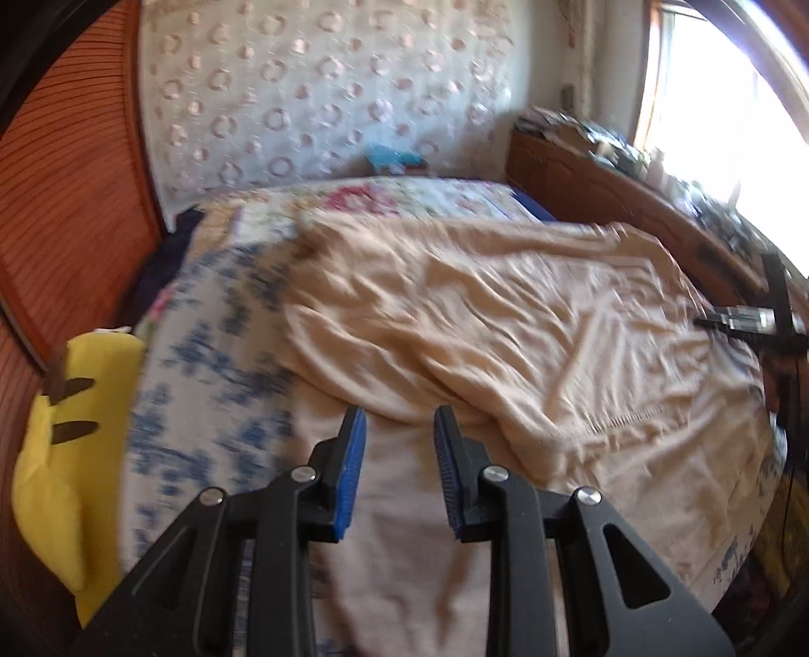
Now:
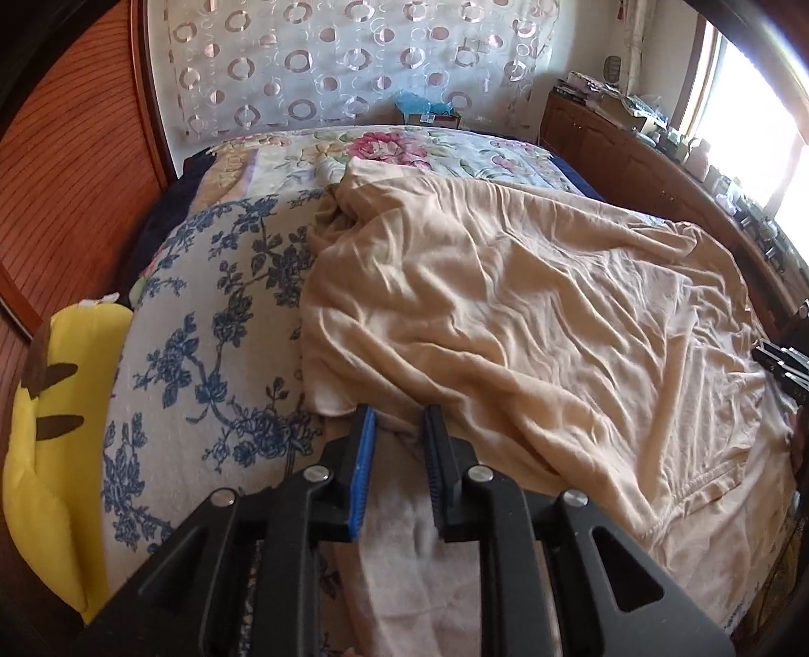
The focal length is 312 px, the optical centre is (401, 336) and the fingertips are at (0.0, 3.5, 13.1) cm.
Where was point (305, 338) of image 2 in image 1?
[286, 325]
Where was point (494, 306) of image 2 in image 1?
[413, 298]
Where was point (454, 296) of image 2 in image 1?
[383, 293]
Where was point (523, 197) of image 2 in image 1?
[444, 226]
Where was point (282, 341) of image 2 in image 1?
[272, 332]
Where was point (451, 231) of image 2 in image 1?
[380, 252]
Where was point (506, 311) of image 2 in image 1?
[422, 300]
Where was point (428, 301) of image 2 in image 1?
[365, 297]
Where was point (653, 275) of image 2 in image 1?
[564, 268]
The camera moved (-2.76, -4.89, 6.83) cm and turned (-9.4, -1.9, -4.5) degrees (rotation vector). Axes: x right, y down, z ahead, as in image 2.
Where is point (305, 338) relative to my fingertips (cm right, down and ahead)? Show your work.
In image 1: (286, 325)
Lens distortion: small
Without the rotation = (286, 325) rotated by (9.4, 1.9, 4.5) degrees = (299, 265)
Disparity in y = 265 - 338 = -73 px
Pixels from centre = 265 - 336 = -71 px
Depth = (focal length * move down - pixels from centre * move ahead) / disparity = (312 * (-4.89) - (-71) * 6.83) / (-73) = (-1525.68 - (-484.93)) / (-73) = -1040.75 / (-73) = 14.3 cm
Right of the camera = (x - centre x) * depth / focal length = (305 - 401) * 14.3 / 312 = -4.4 cm
Down from the camera = (y - centre y) * depth / focal length = (338 - 336) * 14.3 / 312 = 0.1 cm
From the fingertips = (right, down, depth) - fingertips = (-4.4, 0.1, 14.3) - (0.0, 3.5, 13.1) = (-4.4, -3.4, 1.2) cm
Would closing now pinch that exact spot? no
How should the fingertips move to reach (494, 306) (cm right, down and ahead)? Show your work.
In image 1: (413, 298)
Lens distortion: small
Without the rotation = (413, 298) rotated by (9.4, 1.9, 4.5) degrees = (429, 246)
Disparity in x = 429 - 494 = -65 px
Pixels from centre = 429 - 401 = 28 px
Depth = (focal length * move right - pixels from centre * move ahead) / disparity = (312 * (-2.76) - 28 * 6.83) / (-65) = (-861.12 - 191.24) / (-65) = -1052.36 / (-65) = 16.2 cm
Right of the camera: about 5.0 cm
Down from the camera: about -1.6 cm
From the fingertips = (right, down, depth) - fingertips = (5.0, -1.6, 16.2) - (0.0, 3.5, 13.1) = (5.0, -5.1, 3.1) cm
Would closing now pinch that exact spot? no
